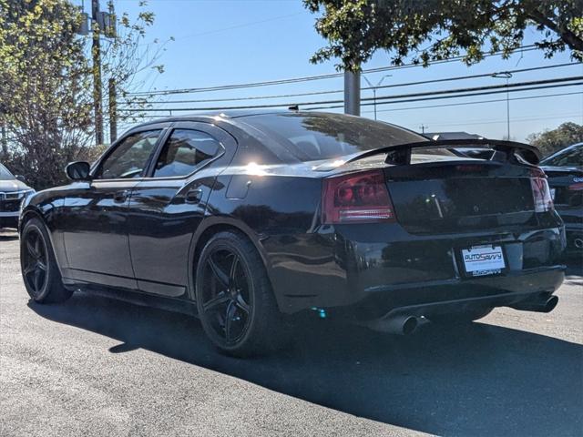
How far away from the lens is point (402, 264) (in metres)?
3.83

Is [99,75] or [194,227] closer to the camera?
[194,227]

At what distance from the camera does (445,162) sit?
4145 mm

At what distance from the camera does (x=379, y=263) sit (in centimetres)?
379

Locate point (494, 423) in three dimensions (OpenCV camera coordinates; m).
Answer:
(0.96, 0.97, 3.32)

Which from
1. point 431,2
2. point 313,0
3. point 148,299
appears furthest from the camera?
point 313,0

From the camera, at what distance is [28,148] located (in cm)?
1892

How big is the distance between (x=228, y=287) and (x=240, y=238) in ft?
1.17

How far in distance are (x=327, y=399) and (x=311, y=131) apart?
6.10 ft

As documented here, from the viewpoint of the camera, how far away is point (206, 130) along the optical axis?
4.93 meters

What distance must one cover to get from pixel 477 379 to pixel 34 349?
2910 millimetres

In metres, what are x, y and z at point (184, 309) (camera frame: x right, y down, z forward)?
(-0.73, 0.63, 4.82)

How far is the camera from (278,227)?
13.3ft

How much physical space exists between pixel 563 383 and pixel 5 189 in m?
12.1

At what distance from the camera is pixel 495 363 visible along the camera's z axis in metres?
4.25

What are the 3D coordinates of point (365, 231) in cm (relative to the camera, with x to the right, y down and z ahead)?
(40, 7, 381)

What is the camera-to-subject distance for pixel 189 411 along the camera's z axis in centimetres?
357

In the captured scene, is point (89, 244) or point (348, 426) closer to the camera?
point (348, 426)

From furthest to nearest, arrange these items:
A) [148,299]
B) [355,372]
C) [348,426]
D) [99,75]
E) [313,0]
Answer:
[99,75], [313,0], [148,299], [355,372], [348,426]

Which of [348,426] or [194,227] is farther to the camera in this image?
[194,227]

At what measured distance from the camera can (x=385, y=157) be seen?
410 cm

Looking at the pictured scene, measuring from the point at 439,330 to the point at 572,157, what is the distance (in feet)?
14.9

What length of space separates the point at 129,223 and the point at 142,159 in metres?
0.58
